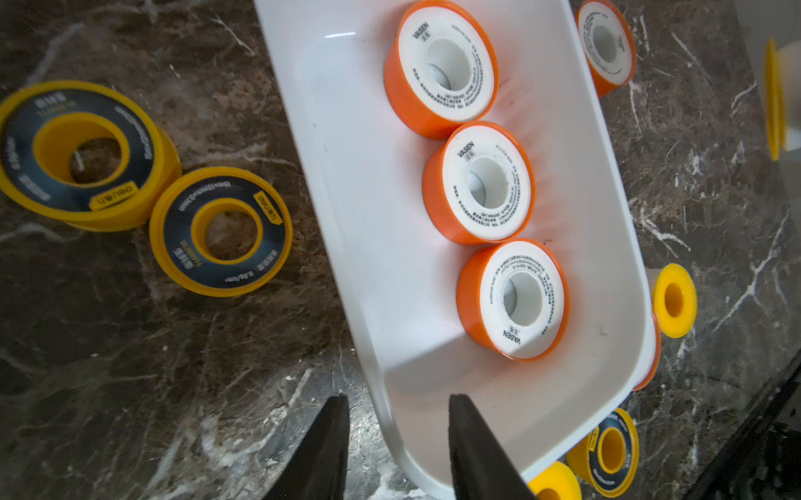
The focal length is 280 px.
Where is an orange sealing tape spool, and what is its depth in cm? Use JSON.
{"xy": [440, 66], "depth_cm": 17.8}
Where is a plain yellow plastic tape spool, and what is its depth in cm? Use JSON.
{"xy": [90, 207], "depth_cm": 11.2}
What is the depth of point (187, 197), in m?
0.125
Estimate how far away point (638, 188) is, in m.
0.272
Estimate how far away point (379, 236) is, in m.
0.170
